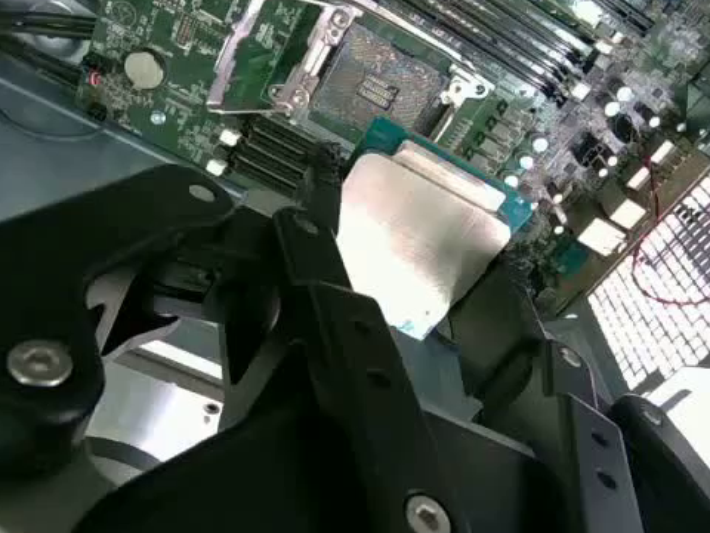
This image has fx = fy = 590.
The scene depth at the cpu cover at pixel column 249, row 52 is 30.7 cm.
Of the surface at column 512, row 397 and the surface at column 380, row 397, the camera is closer to the surface at column 380, row 397.
By my estimate, the surface at column 157, row 487 is 5.9 cm from the camera.
The vector from the surface at column 512, row 397 to the cpu cover at pixel column 249, row 52 has a length of 25.1 cm.
The photo places the surface at column 269, row 515 at a depth of 6.2 cm.
